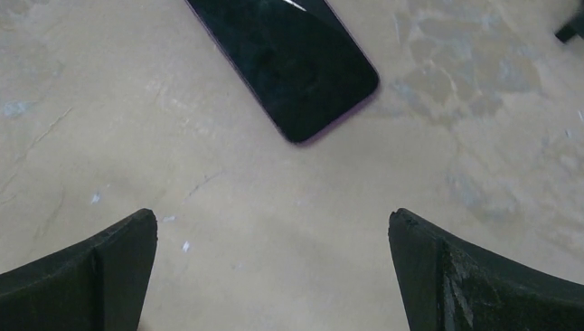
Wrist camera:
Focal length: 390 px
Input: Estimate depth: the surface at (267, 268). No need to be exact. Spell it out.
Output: Twenty-five centimetres
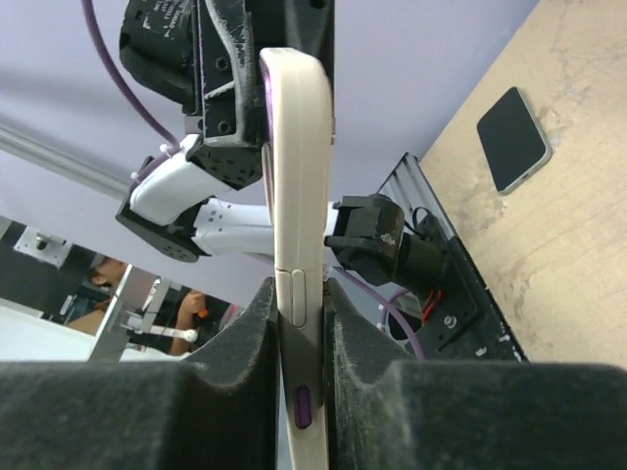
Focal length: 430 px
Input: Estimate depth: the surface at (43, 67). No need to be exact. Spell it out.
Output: Sixty-six centimetres
